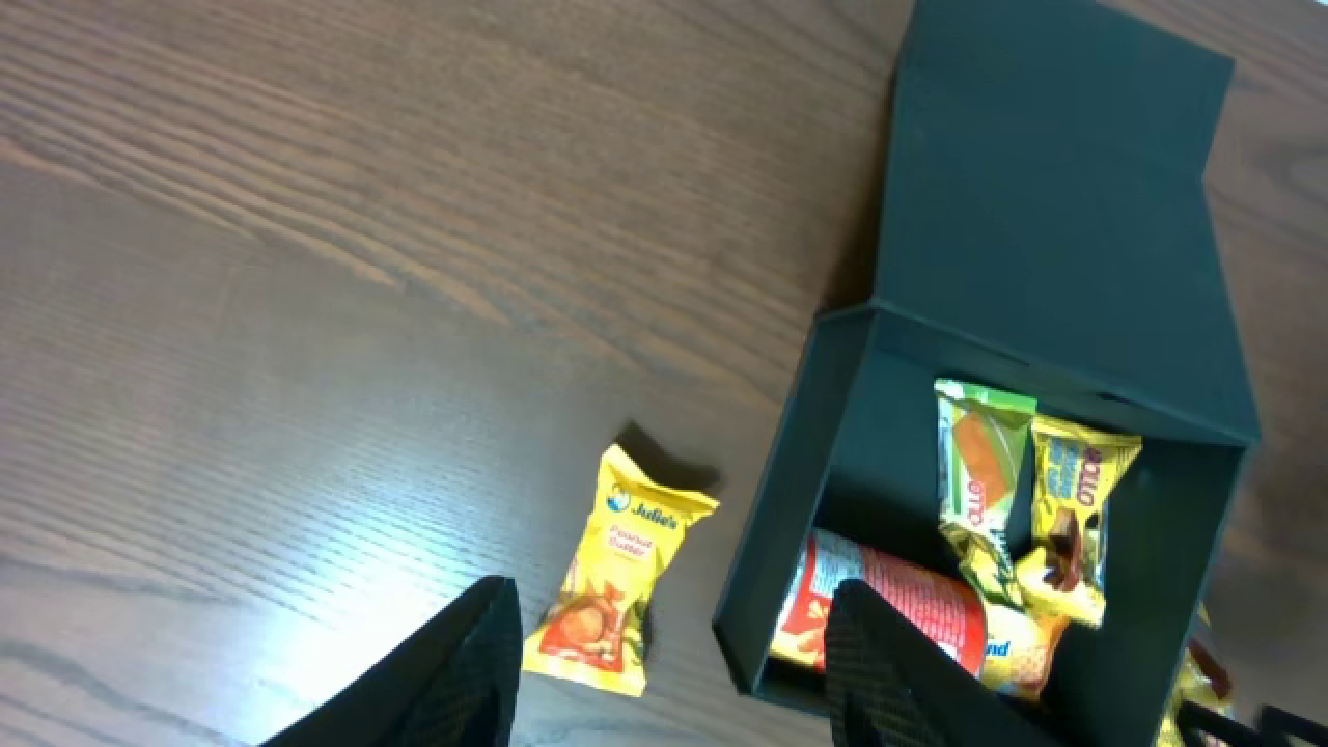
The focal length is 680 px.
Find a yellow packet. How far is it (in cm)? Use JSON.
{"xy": [584, 646], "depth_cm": 33.5}
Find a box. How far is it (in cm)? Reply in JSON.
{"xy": [1048, 291], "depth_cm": 32.2}
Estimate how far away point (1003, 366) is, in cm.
31.8
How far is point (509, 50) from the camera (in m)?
0.364
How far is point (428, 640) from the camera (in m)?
0.072
